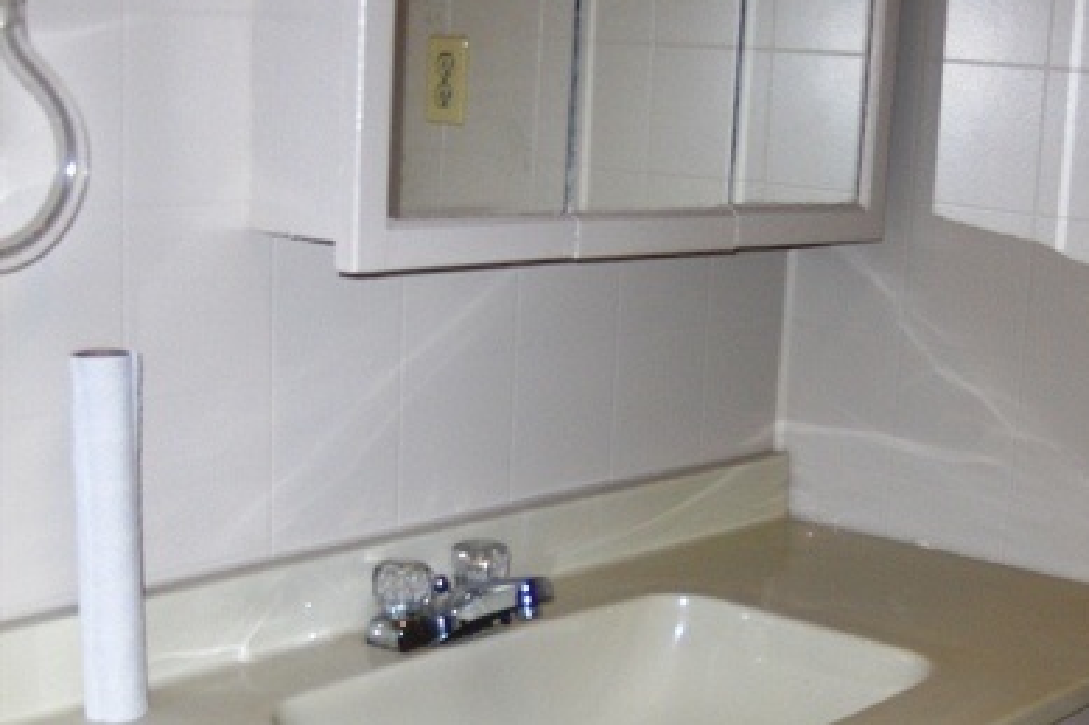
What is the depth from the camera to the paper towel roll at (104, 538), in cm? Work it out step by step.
Edge pixels: (102, 350), (113, 724)
Actual span across the view ≈ 28.0 cm
Apparent span = √((113 − 102)² + (724 − 350)²) = 374 px
Focal length ≈ 1810 px
Depth = focal length × actual span / apparent span = 1810 × 28.0 / 374 = 135.5 cm
